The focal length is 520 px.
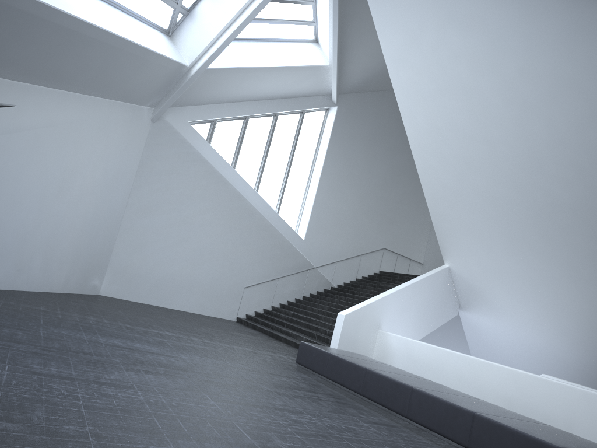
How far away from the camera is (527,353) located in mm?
16440

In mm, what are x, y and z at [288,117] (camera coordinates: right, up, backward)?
(-412, 4295, -20871)

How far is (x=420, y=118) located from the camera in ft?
45.4

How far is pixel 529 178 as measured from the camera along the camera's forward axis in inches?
449

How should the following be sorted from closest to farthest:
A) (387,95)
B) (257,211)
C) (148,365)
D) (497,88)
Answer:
(148,365) < (497,88) < (257,211) < (387,95)

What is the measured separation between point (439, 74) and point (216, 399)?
9.19m

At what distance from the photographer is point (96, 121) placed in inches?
515

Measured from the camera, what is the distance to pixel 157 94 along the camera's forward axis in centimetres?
1533

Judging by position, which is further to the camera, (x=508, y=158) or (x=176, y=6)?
(x=176, y=6)

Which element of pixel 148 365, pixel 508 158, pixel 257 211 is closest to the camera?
pixel 148 365

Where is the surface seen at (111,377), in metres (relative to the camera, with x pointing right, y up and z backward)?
(-2.10, -1.73, -5.82)

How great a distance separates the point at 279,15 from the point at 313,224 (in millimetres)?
8381

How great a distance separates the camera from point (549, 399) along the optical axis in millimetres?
9510

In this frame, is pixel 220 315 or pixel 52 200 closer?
pixel 52 200

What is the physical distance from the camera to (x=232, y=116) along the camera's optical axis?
18373 millimetres

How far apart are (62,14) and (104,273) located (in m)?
8.39

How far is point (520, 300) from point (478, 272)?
1611 mm

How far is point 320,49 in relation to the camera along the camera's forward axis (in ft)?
62.1

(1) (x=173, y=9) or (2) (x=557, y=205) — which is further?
(1) (x=173, y=9)

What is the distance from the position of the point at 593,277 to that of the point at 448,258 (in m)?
6.05

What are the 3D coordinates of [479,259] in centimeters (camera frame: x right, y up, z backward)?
(546, -108, -1558)

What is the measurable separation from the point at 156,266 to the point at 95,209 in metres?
3.29

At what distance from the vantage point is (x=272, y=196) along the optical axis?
20.6 m
